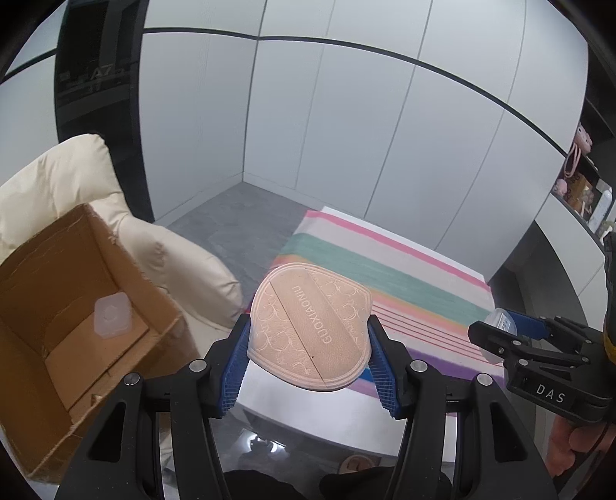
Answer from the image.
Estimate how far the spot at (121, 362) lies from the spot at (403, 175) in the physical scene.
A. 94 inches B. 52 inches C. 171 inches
B
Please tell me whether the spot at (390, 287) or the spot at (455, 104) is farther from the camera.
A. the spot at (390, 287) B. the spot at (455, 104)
B
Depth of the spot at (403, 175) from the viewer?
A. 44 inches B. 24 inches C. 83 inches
A
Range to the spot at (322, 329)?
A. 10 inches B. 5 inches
B
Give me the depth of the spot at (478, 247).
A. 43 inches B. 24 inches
A
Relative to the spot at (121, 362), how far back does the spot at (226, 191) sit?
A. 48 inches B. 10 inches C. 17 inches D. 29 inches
A
